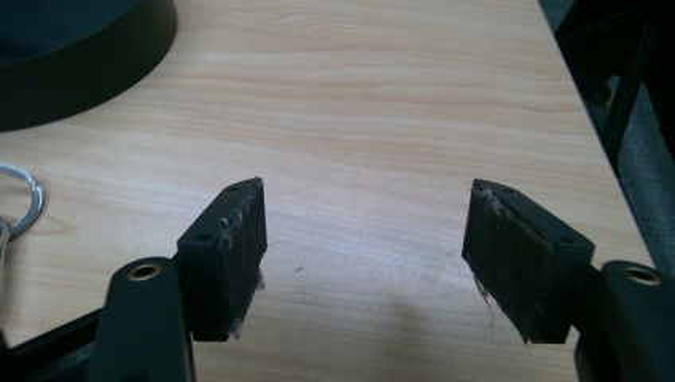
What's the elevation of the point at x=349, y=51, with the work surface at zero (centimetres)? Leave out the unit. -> 0.0
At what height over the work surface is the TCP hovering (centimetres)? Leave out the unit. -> 2.3
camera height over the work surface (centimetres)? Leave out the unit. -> 12.0
